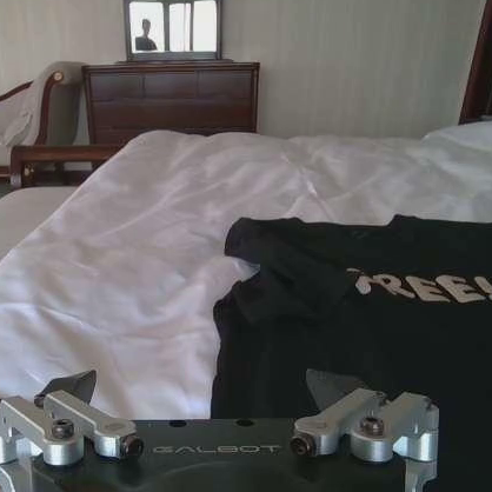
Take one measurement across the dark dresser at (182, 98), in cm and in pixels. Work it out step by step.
True span ≈ 113.0 cm
Edge pixels: (87, 105), (256, 94)
Span in the image = √((256 - 87)² + (105 - 94)²) = 169 px
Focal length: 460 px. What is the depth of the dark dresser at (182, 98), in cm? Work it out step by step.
Distance from the camera = focal length · true span / span in the image = 460 · 113.0 / 169 = 307.6 cm
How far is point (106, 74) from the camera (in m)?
3.037
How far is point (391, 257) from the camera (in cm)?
60.9
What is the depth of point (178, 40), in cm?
333.5
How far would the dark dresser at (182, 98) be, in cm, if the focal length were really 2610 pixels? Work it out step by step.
Distance from the camera = focal length · true span / span in the image = 2610 · 113.0 / 169 = 1745.1 cm
